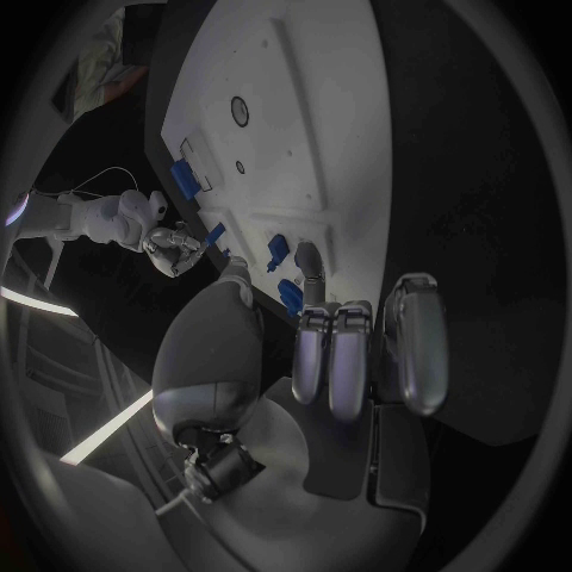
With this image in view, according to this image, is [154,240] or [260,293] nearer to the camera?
[154,240]

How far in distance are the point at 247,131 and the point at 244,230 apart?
15.1 centimetres

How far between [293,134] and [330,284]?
137mm

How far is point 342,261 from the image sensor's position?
6.05 inches

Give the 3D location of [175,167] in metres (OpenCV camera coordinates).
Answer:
(-0.191, -0.162, 0.208)

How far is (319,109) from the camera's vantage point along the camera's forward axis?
0.076 meters

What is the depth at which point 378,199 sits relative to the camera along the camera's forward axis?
92mm

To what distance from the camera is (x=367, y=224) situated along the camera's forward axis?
110 mm

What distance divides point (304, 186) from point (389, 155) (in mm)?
64

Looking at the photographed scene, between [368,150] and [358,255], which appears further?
[358,255]

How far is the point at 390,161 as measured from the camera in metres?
0.072

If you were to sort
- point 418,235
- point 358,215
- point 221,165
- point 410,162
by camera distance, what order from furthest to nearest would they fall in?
point 221,165, point 358,215, point 418,235, point 410,162

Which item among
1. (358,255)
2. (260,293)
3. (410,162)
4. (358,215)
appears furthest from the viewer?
(260,293)

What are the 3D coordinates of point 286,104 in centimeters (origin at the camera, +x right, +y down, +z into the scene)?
(-0.1, -9.2, 7.8)

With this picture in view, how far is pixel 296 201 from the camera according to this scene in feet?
0.433

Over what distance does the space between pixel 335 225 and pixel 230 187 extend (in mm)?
151

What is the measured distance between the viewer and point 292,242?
17.5 centimetres

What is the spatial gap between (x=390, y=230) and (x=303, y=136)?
79 millimetres

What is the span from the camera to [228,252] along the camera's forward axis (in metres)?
0.333

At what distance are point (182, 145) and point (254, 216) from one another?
135 millimetres

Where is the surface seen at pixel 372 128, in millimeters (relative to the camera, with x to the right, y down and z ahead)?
(46, -70, 66)

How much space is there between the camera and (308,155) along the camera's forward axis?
96 mm
